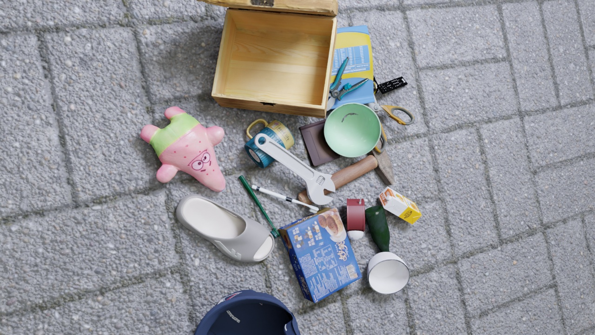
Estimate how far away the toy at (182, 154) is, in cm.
101.8
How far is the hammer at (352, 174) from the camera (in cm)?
119.1
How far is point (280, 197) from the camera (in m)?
1.11
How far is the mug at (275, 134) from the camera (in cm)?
109.7
